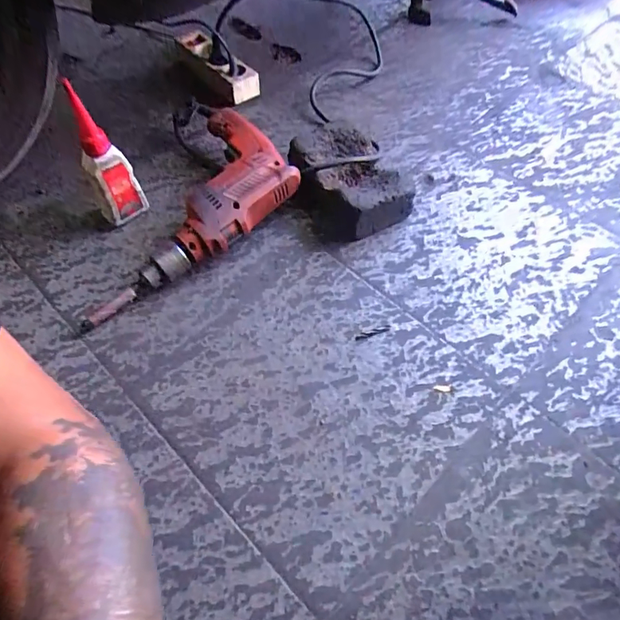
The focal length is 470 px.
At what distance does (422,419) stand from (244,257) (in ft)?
0.98

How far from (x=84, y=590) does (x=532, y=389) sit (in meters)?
0.47

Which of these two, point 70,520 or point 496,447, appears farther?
point 496,447

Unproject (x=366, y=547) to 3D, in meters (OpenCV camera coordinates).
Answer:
(0.052, 0.218, 0.434)

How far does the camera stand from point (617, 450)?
0.48 meters

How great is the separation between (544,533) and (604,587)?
60 mm

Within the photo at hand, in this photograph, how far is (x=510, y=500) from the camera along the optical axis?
17.98 inches

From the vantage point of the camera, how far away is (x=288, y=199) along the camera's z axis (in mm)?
638

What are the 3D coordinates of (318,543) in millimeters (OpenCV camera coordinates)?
(8, 216, 435)

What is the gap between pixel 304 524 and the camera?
0.44 meters

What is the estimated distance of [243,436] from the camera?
0.49m

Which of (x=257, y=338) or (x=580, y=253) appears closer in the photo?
(x=257, y=338)

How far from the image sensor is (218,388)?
0.52 metres

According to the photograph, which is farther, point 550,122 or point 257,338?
point 550,122

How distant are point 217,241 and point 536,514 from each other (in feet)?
1.47

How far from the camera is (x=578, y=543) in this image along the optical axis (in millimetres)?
435

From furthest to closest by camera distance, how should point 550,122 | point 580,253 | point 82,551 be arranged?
1. point 550,122
2. point 580,253
3. point 82,551

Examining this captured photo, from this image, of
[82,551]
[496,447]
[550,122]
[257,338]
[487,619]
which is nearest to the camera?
[82,551]

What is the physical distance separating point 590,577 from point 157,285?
20.93 inches

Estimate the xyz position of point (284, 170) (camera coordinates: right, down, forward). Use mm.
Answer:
(-34, -182, 613)

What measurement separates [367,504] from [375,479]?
2.5cm

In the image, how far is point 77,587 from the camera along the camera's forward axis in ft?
0.60

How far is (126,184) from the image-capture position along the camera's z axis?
1.993 feet
